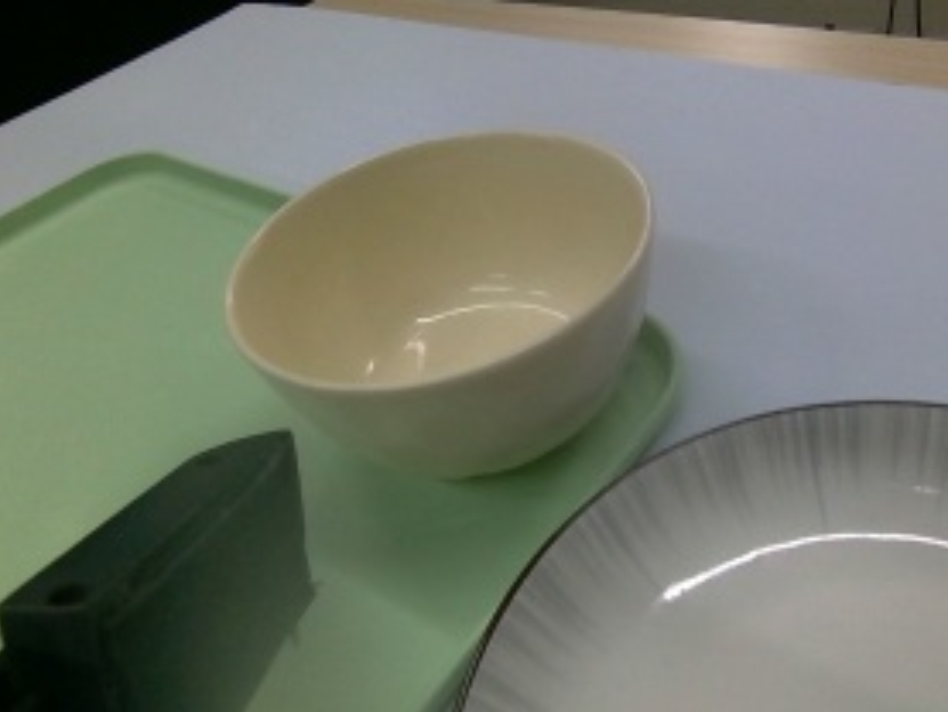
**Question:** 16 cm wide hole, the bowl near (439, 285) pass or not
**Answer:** yes

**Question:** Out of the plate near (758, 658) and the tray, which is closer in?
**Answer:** the plate

